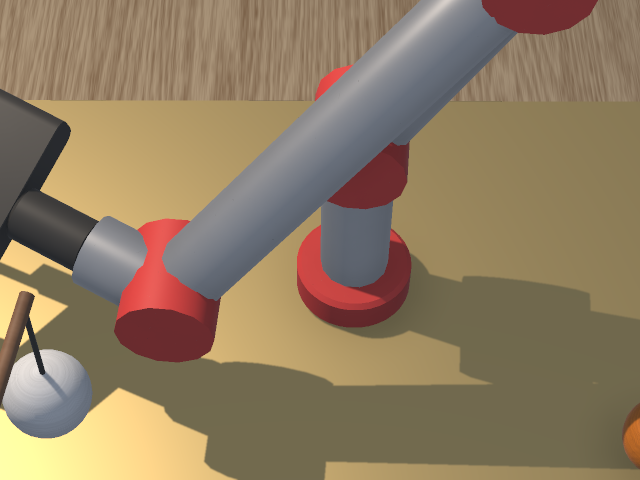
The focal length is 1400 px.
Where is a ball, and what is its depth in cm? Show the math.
Location: (47, 394)
Edges: (35, 436), (62, 352)
Size in the image = √((62 − 35)² + (436 − 352)²) = 88 px
Actual size ≈ 5.5 cm
Depth = focal length × actual size ÷ size in the image = 1400 × 5.5 ÷ 88 = 87.5 cm
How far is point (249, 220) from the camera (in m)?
0.984
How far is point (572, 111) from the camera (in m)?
1.334
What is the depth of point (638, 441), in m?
1.075
